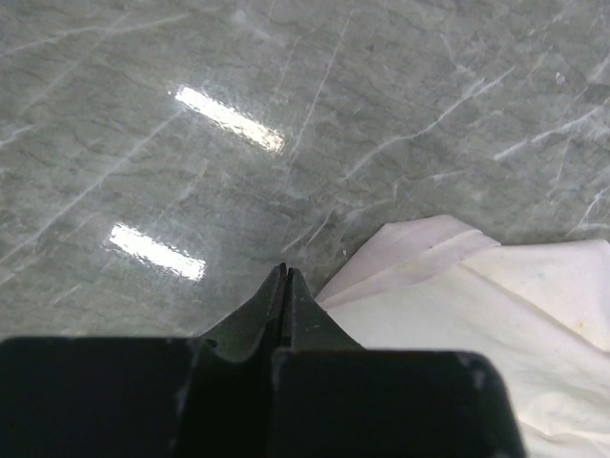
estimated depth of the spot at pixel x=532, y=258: 23.0cm
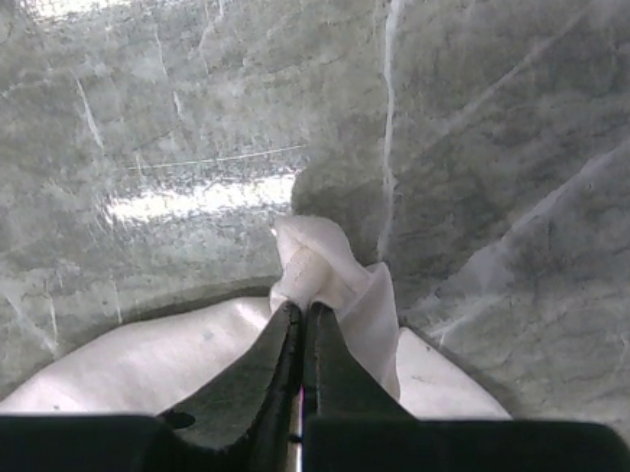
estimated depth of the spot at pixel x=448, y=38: 11.9cm
